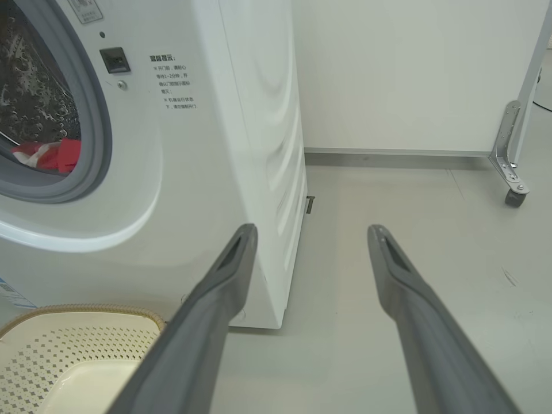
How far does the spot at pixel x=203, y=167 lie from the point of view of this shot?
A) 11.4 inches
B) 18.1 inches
A
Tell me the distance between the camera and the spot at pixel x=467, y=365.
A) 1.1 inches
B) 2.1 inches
B
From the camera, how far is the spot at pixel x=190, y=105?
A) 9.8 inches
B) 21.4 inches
A
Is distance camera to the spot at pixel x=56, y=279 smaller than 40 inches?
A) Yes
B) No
A
